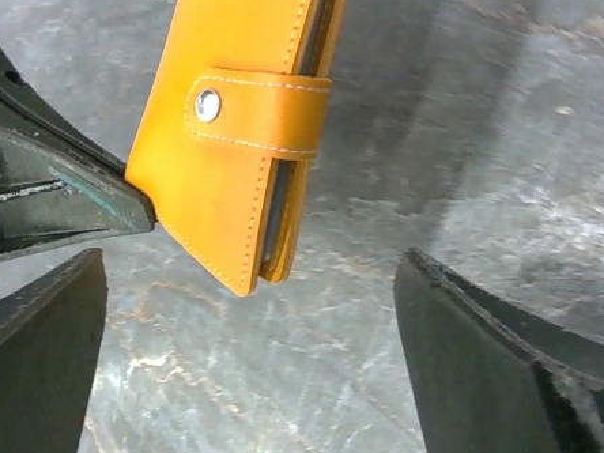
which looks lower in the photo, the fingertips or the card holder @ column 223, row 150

the fingertips

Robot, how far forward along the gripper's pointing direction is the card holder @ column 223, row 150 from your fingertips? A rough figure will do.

4 centimeters

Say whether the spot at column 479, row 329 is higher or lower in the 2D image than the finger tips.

lower

